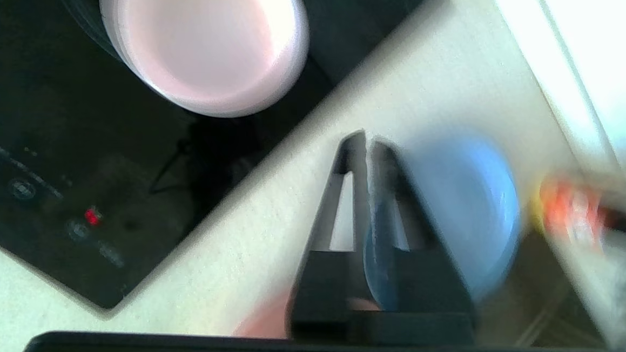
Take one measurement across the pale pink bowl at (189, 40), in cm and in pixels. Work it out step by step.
Physical size ≈ 15.6 cm
Edge pixels: (111, 40), (307, 40)
Apparent size = 307 - 111 = 196 px
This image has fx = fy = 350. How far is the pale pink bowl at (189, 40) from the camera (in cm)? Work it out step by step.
Distance from the camera = focal length × physical size / apparent size = 350 × 15.6 / 196 = 27.9 cm
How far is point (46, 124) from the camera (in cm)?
26.8
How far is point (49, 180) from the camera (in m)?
0.274
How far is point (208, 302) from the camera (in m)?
0.331
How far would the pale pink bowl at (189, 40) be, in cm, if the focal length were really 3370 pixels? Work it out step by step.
Distance from the camera = focal length × physical size / apparent size = 3370 × 15.6 / 196 = 268.2 cm
